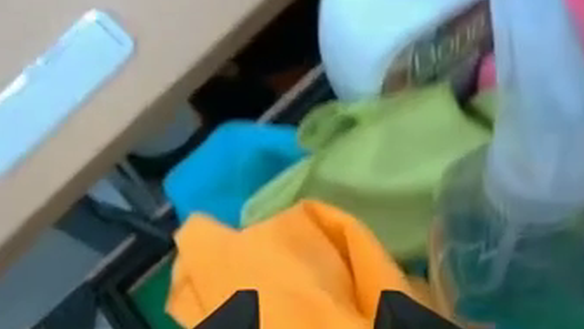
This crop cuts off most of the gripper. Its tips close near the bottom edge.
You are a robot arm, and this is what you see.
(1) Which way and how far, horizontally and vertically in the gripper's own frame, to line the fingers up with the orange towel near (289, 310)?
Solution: right: 10 millimeters, down: 92 millimeters
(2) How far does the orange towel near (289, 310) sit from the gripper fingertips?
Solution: 193 millimeters
